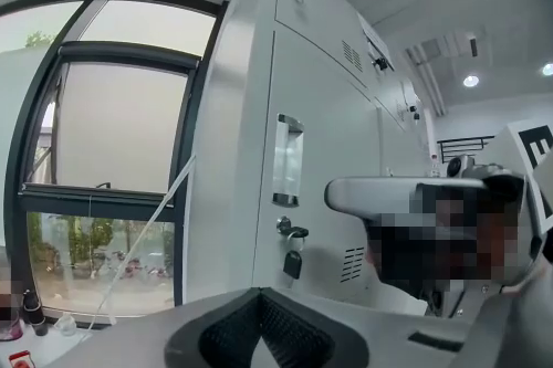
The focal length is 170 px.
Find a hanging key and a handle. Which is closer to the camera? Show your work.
Hanging key: at (291, 259), depth ≈ 15.9 cm
Handle: at (285, 161), depth ≈ 18.6 cm
Depths: 15.9 < 18.6
Answer: hanging key
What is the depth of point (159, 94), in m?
0.740
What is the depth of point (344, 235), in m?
0.248
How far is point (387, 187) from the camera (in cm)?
8.2
